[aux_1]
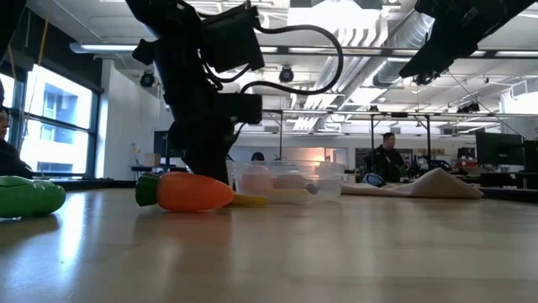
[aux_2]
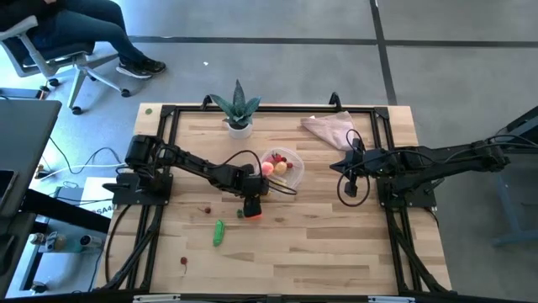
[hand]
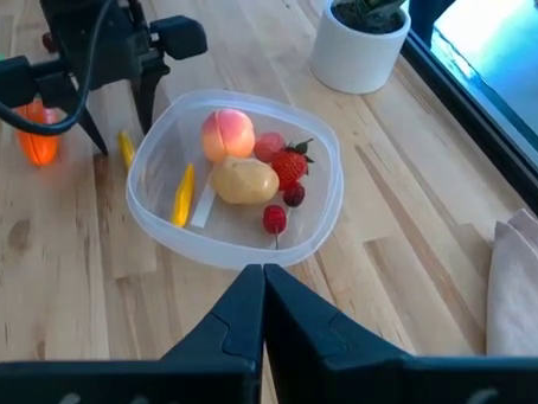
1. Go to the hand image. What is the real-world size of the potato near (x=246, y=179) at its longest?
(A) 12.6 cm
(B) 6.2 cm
(B) 6.2 cm
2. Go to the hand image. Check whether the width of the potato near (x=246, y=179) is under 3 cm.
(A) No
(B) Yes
(A) No
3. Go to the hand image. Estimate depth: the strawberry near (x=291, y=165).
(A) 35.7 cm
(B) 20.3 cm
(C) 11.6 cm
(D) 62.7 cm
(A) 35.7 cm
